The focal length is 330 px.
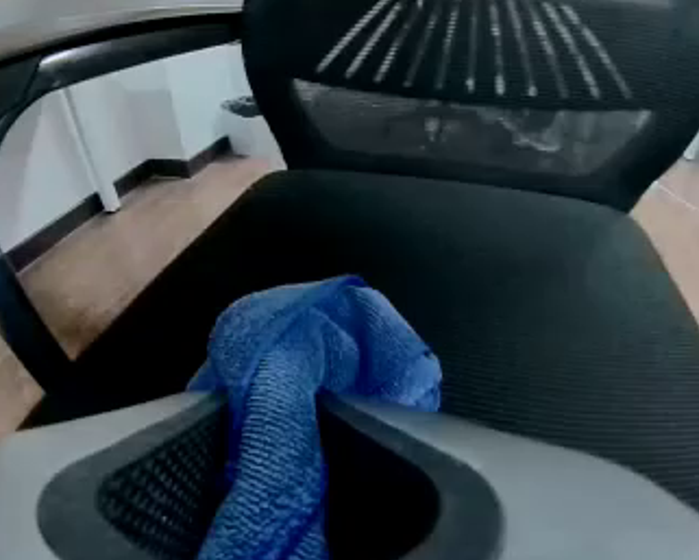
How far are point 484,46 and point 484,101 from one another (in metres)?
0.055

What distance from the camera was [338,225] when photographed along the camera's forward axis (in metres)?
0.330

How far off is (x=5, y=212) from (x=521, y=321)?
144.2cm

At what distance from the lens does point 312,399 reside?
0.096m

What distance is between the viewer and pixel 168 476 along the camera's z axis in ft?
0.217

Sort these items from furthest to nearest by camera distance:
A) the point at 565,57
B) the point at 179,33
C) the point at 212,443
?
the point at 565,57
the point at 179,33
the point at 212,443

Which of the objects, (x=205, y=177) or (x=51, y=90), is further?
(x=205, y=177)

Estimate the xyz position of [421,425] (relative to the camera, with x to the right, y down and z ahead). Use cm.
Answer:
(1.9, 3.7, 8.2)

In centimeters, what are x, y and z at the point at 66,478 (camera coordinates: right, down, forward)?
(-4.7, 3.8, 4.1)

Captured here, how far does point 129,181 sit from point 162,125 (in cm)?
32.4

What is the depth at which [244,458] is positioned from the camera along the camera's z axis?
0.084m

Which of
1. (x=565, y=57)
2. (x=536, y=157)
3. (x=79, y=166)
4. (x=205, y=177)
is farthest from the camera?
(x=205, y=177)

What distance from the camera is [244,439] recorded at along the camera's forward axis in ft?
0.279

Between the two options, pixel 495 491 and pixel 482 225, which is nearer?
pixel 495 491

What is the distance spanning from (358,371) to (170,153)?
162.4cm

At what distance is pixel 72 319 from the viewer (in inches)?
30.57

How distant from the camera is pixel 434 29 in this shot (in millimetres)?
274

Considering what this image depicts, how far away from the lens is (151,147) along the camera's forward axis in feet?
4.366

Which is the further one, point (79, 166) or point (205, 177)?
point (205, 177)

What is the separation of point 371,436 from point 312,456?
2.2 cm

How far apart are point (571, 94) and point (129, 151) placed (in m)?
1.642

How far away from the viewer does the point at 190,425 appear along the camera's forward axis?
7.3cm

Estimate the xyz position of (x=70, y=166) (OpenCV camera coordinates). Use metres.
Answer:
(-1.109, -0.433, 0.970)
